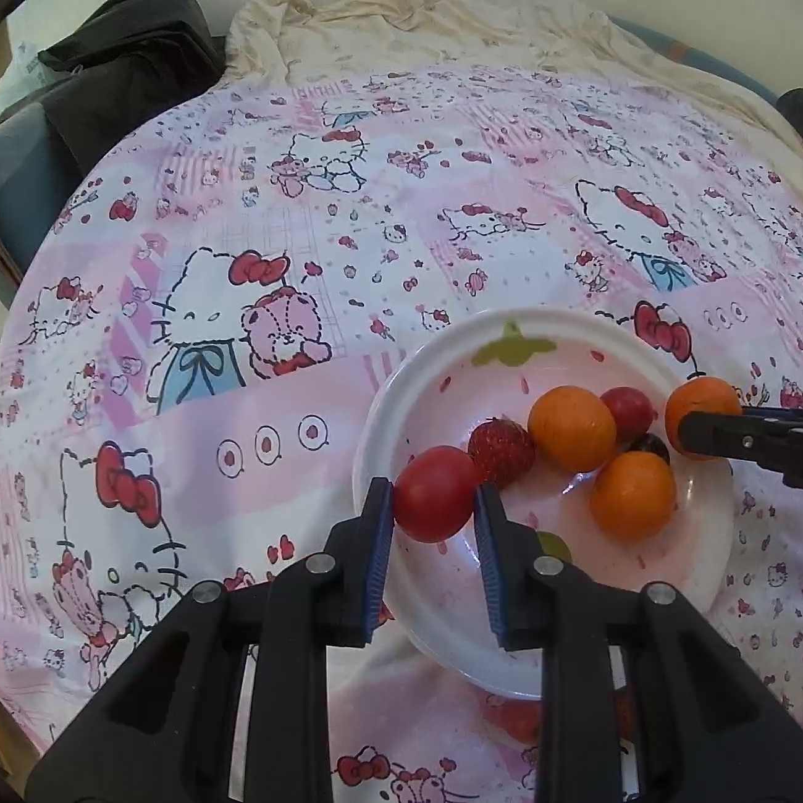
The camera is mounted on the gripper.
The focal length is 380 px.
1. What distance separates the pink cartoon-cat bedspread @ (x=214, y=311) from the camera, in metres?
0.195 m.
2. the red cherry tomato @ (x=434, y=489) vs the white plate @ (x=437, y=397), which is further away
The white plate.
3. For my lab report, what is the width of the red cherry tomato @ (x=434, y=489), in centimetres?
3.2 cm.
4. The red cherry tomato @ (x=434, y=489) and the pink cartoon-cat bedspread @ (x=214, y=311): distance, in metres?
0.171 m.
